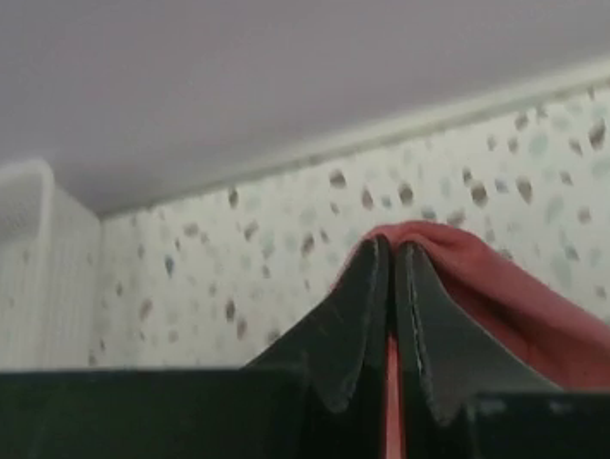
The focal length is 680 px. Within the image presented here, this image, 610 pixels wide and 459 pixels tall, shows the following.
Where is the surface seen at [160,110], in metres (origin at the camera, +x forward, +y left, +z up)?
(0.644, 0.132, 0.111)

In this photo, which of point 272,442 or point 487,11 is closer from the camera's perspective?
point 272,442

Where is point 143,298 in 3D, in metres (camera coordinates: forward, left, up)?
(0.768, 0.171, -0.072)

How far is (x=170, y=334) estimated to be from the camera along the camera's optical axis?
733 millimetres

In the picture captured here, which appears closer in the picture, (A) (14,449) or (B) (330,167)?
(A) (14,449)

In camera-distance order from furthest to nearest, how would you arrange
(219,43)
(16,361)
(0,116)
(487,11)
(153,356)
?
1. (16,361)
2. (153,356)
3. (0,116)
4. (219,43)
5. (487,11)

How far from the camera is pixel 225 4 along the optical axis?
0.484 metres

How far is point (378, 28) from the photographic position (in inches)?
20.17

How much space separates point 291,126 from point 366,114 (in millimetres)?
80

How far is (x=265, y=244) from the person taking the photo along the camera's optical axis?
693 millimetres

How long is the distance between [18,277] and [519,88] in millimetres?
653

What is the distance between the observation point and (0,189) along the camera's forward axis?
79.1 cm

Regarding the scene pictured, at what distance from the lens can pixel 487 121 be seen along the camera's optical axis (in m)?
0.589

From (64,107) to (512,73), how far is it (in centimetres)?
40.4

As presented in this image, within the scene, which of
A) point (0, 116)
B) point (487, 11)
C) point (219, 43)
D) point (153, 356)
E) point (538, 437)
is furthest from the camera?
point (153, 356)

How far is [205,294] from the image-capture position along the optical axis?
0.721m

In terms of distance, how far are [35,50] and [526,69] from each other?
40.2 cm

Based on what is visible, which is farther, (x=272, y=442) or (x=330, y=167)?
(x=330, y=167)

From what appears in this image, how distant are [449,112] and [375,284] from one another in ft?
1.732

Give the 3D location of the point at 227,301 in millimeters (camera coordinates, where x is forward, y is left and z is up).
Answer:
(703, 75, -71)

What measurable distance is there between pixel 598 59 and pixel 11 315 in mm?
734

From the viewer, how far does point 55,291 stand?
730mm

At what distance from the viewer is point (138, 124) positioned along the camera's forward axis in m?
0.673
